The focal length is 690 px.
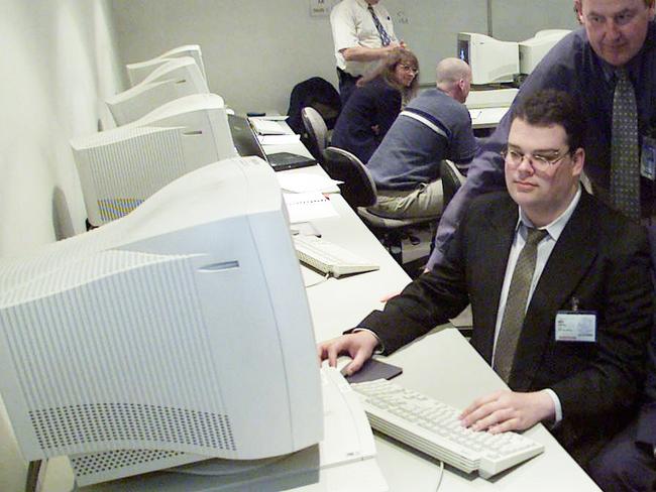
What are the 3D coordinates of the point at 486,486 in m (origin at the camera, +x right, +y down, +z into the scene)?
(0.25, 0.37, 1.07)

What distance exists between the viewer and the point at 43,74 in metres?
2.06

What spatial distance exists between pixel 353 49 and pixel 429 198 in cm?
201

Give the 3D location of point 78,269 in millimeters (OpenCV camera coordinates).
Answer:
(-304, 29, 842)

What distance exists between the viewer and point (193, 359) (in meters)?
0.85

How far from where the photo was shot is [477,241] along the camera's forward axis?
66.5 inches

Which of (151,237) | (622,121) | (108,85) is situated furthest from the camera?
(108,85)

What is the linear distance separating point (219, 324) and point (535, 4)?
18.5ft

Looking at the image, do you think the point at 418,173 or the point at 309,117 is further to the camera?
the point at 309,117

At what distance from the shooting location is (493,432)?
3.87 ft

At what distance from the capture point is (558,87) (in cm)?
194

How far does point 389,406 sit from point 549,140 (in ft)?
2.48

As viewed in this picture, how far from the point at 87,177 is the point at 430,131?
6.20 feet

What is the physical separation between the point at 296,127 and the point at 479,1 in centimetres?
193

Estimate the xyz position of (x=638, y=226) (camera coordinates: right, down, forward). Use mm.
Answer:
(686, -43, 1527)

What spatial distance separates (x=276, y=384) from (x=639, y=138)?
1427 millimetres

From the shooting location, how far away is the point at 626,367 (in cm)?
145

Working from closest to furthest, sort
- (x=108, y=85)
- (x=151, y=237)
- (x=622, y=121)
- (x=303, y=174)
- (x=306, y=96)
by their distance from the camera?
(x=151, y=237) < (x=622, y=121) < (x=303, y=174) < (x=108, y=85) < (x=306, y=96)

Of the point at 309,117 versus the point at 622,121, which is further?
the point at 309,117

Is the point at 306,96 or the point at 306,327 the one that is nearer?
the point at 306,327

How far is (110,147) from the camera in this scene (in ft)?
5.88

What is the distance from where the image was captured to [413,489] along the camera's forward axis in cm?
107

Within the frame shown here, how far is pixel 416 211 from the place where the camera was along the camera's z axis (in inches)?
131
